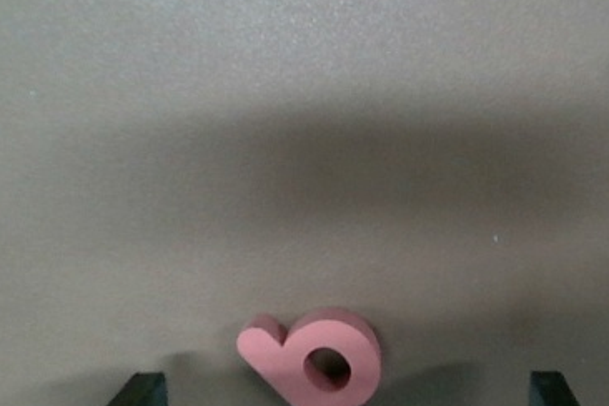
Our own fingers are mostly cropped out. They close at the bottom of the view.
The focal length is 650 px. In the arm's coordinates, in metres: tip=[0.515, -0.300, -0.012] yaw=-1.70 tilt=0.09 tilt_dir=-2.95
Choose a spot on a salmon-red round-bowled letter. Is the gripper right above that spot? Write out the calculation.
Salmon-red round-bowled letter: pixel (313, 365)
Spot straight below the gripper: (349, 389)
Error right in the image ≈ -0.008 m
Error up in the image ≈ 0.009 m
Image right, in the arm's axes = (cos(yaw), sin(yaw)) = (cos(-1.70), sin(-1.70)) = (-0.129, -0.992)
Image up, in the arm's axes = (-sin(yaw), cos(yaw)) = (0.992, -0.129)
Move = error right × image right + error up × image up = -0.008 × (-0.129, -0.992) + 0.009 × (0.992, -0.129) = (0.010, 0.007) m
New position = tip + move = (0.515, -0.300) + (0.010, 0.007) = (0.525, -0.293) m
Distance to move = √(0.010² + 0.007²) = 0.012 m
Lined up (within 0.02 m)? 0.012 < 0.02, so yes
